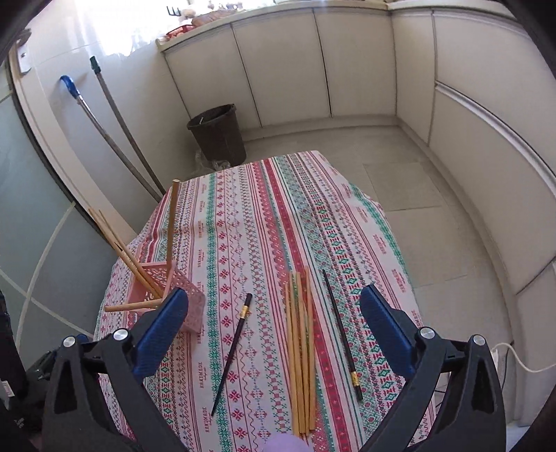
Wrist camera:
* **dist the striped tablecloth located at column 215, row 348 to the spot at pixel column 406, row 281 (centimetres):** 29.7
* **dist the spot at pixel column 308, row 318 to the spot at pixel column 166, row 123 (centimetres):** 105.7
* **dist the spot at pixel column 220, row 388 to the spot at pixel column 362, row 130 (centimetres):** 129.3
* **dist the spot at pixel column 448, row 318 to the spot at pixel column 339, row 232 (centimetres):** 43.4
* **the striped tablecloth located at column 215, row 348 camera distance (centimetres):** 27.1
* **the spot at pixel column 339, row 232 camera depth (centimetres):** 35.6
